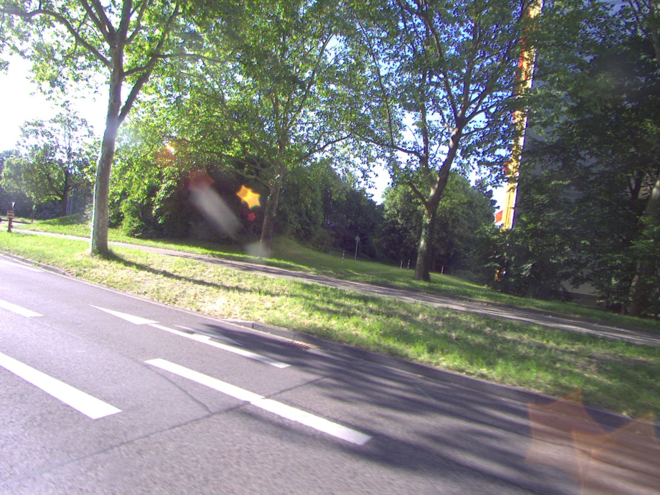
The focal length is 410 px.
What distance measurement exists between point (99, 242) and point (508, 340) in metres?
13.7

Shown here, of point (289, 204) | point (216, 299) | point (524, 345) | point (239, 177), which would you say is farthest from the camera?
point (289, 204)

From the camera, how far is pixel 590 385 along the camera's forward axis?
20.7 feet

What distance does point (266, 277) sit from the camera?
547 inches

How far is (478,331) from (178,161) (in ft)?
60.0

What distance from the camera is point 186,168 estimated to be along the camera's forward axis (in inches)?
988

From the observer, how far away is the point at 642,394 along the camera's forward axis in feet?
19.8

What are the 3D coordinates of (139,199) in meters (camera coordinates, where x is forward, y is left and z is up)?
(28.61, 13.70, 3.32)

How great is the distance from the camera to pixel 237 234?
29076 mm

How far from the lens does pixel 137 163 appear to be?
21835mm

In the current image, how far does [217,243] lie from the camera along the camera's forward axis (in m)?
27.0

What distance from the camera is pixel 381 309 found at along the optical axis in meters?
10.5

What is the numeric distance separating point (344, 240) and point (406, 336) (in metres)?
57.2

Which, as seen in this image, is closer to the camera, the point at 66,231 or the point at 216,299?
the point at 216,299

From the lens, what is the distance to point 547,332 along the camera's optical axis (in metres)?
9.52

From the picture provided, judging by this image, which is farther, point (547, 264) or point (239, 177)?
point (239, 177)

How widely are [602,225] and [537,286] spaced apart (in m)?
3.34

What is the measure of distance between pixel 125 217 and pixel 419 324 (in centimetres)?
2613

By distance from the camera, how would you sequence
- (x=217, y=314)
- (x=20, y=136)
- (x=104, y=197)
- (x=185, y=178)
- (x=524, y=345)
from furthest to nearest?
(x=20, y=136) → (x=185, y=178) → (x=104, y=197) → (x=217, y=314) → (x=524, y=345)

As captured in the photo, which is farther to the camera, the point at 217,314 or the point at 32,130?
the point at 32,130

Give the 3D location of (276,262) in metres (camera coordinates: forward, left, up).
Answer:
(21.40, 2.82, -0.77)

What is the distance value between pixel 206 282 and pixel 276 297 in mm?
3012

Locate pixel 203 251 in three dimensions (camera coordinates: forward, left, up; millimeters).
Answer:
(22949, 7280, -245)
